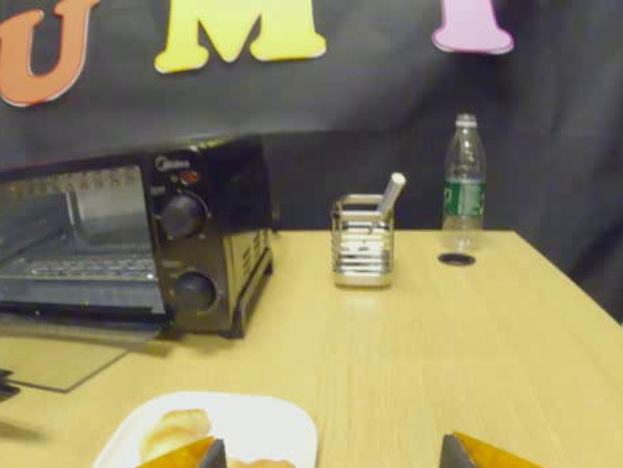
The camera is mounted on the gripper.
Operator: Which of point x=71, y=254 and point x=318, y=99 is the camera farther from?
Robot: point x=318, y=99
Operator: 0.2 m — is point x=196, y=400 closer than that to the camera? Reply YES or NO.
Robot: NO
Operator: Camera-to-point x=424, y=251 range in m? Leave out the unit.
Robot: 0.645
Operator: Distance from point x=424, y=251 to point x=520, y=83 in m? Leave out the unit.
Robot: 0.470
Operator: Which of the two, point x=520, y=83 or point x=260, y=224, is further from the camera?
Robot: point x=520, y=83
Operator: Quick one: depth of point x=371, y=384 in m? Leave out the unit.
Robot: 0.322
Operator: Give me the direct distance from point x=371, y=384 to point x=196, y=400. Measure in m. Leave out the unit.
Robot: 0.139
